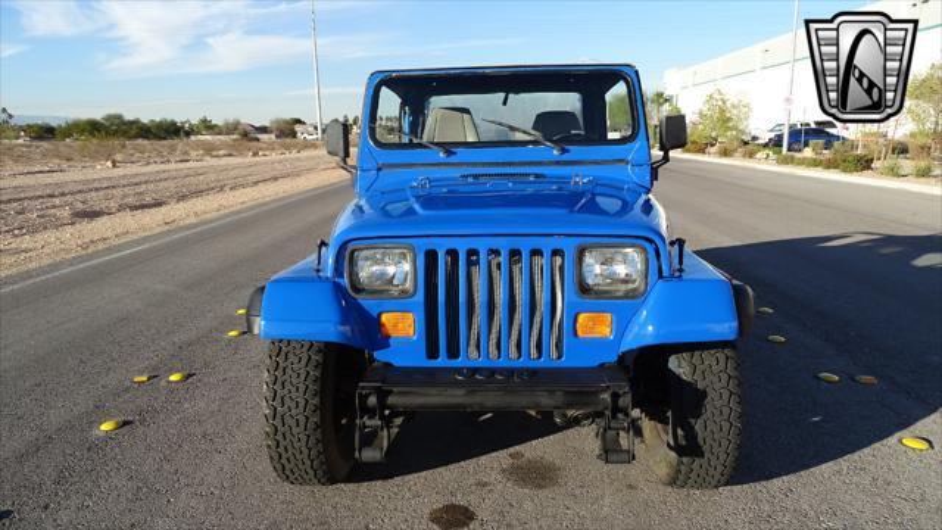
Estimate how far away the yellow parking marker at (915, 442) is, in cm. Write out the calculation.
Opposite edges: (899, 440), (932, 446)
Real size across the line of sight: about 16.7 cm
Apparent size = sqrt((932 - 899)^2 + (446 - 440)^2) = 34 px
Focal length: about 700 px
Distance = focal length * real size / apparent size = 700 * 16.7 / 34 = 343.8 cm
